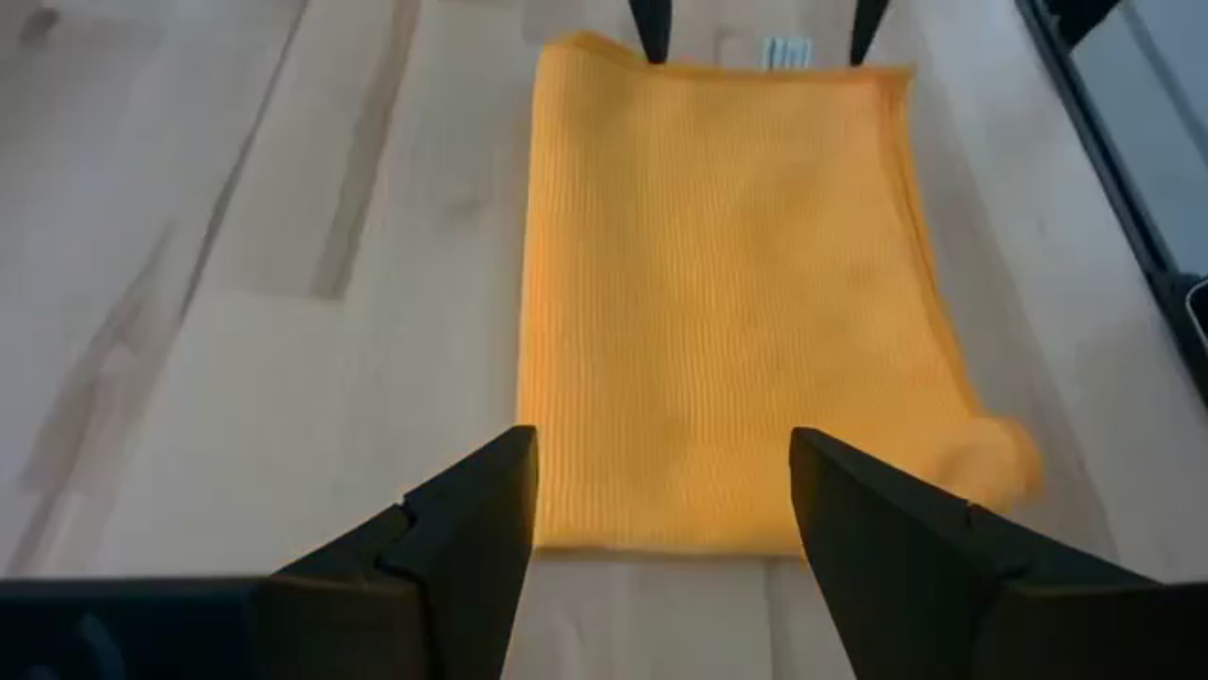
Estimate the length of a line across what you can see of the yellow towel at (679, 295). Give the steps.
Physical span ~ 15.2 cm
Endpoints: (524, 290), (941, 304)
Span in the image = sqrt((941 - 524)**2 + (304 - 290)**2) = 417 px
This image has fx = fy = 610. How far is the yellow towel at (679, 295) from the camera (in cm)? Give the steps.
Depth = focal length * physical span / span in the image = 610 * 15.2 / 417 = 22.2 cm
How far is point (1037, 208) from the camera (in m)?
0.27
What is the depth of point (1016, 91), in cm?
30.6
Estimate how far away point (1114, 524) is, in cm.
20.2
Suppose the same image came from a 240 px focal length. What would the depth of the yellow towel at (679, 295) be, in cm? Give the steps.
Depth = focal length * physical span / span in the image = 240 * 15.2 / 417 = 8.7 cm
